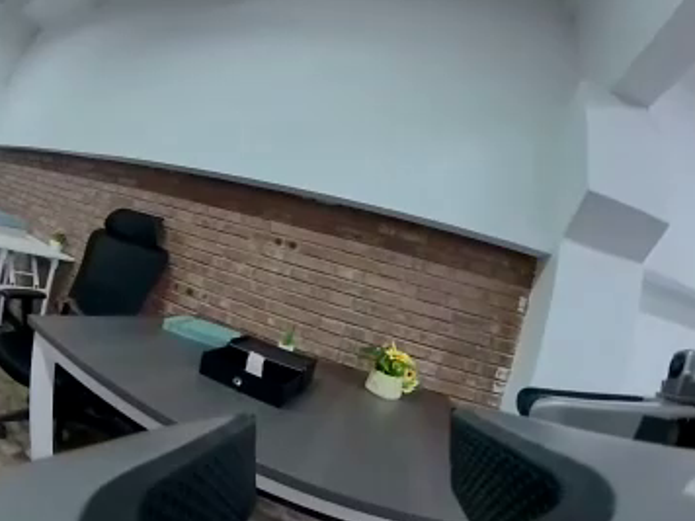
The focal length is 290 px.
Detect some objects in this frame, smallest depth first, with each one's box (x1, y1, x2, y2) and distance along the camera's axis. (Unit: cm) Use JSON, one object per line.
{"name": "black box", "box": [199, 336, 316, 408], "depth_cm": 71.8}
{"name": "potted yellow flower", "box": [365, 341, 420, 400], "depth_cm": 95.4}

